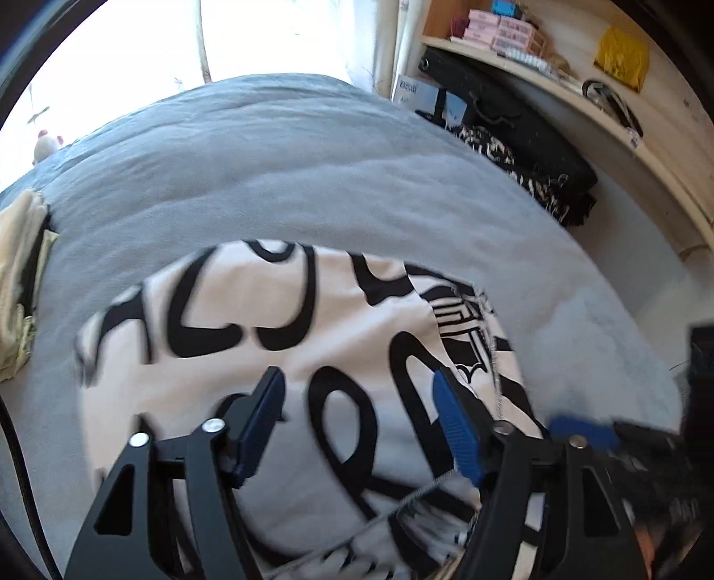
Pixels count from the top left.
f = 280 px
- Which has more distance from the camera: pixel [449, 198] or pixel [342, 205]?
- Pixel [449, 198].
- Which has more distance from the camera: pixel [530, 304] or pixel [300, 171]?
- Pixel [300, 171].
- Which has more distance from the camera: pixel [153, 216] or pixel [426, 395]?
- Pixel [153, 216].
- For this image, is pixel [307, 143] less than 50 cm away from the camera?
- Yep.
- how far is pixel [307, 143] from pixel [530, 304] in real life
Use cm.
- 40.0 cm.
